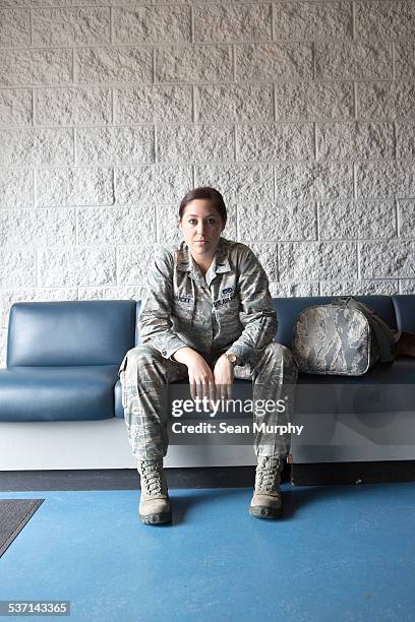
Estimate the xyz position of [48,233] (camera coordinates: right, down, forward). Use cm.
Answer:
(-81, -40, 291)

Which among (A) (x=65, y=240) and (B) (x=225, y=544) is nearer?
(B) (x=225, y=544)

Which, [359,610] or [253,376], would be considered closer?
[359,610]

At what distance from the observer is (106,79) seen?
2.90 meters

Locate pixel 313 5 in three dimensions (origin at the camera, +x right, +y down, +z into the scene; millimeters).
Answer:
(539, -1550, 2900)

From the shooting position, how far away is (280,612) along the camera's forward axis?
4.00 ft

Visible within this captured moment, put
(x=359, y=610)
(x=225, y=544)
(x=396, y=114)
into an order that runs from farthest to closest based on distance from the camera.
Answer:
1. (x=396, y=114)
2. (x=225, y=544)
3. (x=359, y=610)

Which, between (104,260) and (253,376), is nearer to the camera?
(253,376)

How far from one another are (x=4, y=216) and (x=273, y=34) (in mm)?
1649

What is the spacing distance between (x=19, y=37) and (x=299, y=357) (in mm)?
2185

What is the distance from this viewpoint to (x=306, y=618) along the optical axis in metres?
1.19

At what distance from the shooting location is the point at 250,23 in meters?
2.89

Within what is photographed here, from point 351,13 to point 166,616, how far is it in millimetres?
2856

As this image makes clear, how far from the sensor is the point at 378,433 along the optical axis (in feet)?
6.72

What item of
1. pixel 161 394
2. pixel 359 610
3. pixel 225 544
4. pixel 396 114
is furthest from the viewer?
pixel 396 114

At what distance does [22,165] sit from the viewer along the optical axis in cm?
290

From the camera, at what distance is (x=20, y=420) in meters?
1.99

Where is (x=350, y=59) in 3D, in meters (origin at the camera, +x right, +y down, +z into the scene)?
(0.72, -1.28, 2.90)

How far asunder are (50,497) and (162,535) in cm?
54

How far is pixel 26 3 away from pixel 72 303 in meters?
1.57

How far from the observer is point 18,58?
290 cm

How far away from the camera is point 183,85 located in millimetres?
2891

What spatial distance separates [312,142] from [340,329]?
4.11 ft
